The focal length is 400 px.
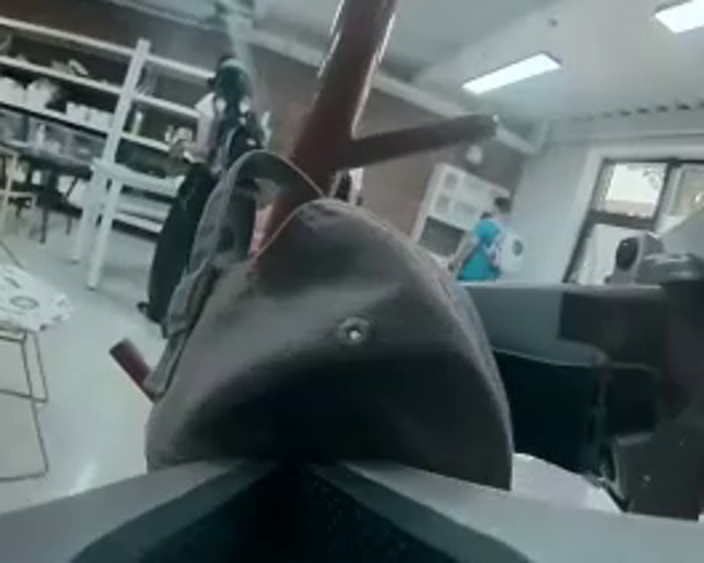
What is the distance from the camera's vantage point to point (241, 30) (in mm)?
3822

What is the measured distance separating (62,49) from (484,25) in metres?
4.468

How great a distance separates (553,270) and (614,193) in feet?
3.645

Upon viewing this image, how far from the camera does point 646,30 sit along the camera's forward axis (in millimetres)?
2283

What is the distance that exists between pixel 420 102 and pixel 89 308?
4.048m

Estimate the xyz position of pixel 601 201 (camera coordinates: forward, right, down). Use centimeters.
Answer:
(428.6, 287.5, -86.2)

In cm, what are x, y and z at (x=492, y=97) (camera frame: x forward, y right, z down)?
(446.9, 171.7, -215.7)

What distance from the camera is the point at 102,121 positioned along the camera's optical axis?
352.8 cm

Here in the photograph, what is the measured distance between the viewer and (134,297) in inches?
96.62

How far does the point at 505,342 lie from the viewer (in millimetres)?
160

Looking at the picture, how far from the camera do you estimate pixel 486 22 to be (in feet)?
9.902

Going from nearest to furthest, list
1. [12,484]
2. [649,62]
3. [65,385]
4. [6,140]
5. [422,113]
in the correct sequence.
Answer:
[12,484] < [65,385] < [649,62] < [6,140] < [422,113]

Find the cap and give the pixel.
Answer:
(334, 361)

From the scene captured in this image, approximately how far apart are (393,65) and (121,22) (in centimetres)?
324.7

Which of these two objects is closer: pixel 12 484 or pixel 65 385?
pixel 12 484

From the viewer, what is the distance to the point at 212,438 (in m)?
0.104

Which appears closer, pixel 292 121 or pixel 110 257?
pixel 110 257

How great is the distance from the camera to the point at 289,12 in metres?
3.819
